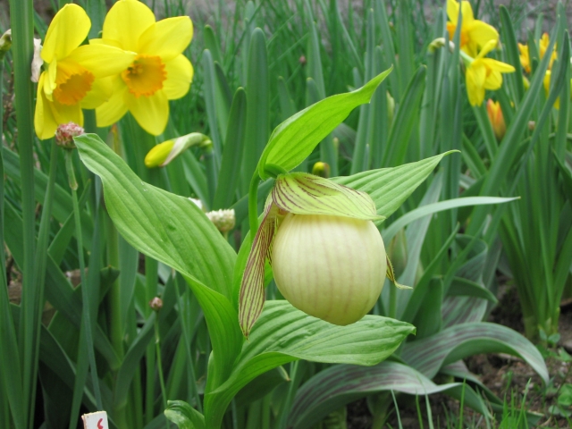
**In this image, which is closer: the pleated green leaf at (x=172, y=243) or the narrow grass-like leaf at (x=438, y=209)?**
The pleated green leaf.

